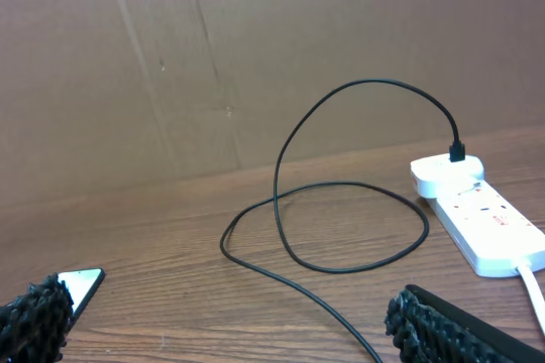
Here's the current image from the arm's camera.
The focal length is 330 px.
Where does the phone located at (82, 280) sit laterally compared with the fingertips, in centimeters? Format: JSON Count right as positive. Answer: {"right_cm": -21.3}
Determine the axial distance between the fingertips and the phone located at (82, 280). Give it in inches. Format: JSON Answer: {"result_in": 10.5}
